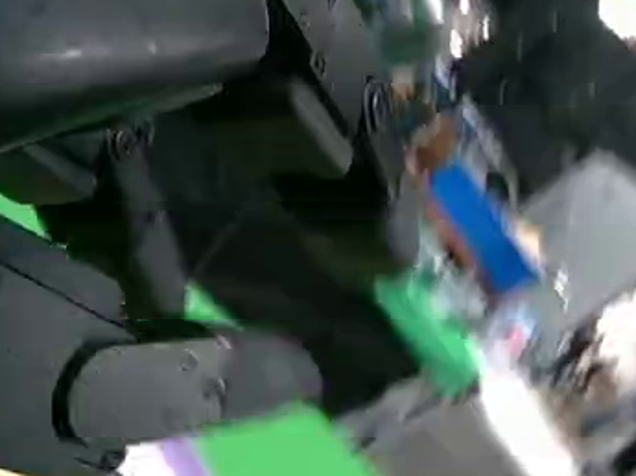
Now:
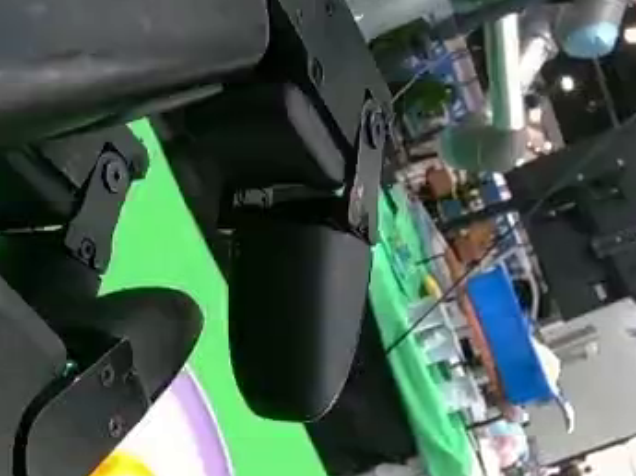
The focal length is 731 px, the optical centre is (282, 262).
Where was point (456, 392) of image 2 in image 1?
[445, 299]
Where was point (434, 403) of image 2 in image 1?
[425, 319]
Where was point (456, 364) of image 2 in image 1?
[440, 273]
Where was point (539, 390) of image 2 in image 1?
[524, 272]
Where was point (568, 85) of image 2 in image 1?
out of view
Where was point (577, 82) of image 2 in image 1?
out of view
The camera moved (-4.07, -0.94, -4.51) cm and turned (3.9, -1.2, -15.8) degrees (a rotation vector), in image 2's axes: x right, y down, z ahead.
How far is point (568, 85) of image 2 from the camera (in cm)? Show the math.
In image 1: out of view, so can't triangulate
Depth: about 590.1 cm
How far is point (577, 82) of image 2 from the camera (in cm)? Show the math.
In image 1: out of view, so can't triangulate
Depth: about 587.6 cm
